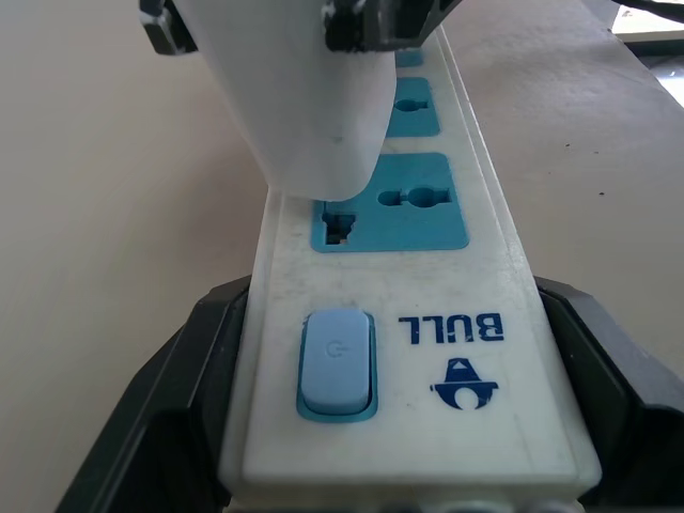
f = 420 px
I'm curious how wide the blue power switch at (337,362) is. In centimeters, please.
1.1 cm.

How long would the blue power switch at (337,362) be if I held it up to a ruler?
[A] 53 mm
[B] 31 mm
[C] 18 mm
[C] 18 mm

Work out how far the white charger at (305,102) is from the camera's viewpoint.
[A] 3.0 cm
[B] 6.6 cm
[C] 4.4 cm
[B] 6.6 cm

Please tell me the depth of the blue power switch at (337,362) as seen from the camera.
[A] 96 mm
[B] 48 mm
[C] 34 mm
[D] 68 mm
[D] 68 mm

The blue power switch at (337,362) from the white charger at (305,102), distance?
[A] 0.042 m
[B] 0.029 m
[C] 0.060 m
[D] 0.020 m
[A] 0.042 m

